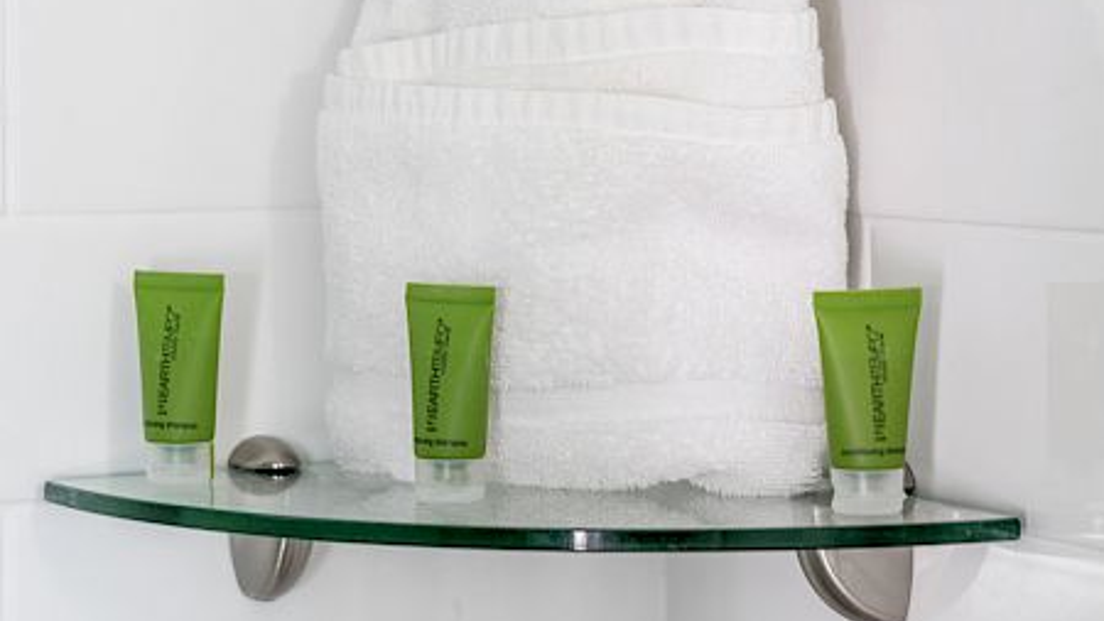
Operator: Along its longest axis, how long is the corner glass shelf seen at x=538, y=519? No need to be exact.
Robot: approximately 0.4 m
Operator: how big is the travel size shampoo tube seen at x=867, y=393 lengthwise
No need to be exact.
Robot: approximately 0.1 m
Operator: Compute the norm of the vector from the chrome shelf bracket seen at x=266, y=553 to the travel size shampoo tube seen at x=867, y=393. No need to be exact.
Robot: approximately 0.3 m
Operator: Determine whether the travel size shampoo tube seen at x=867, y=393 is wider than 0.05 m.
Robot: nope
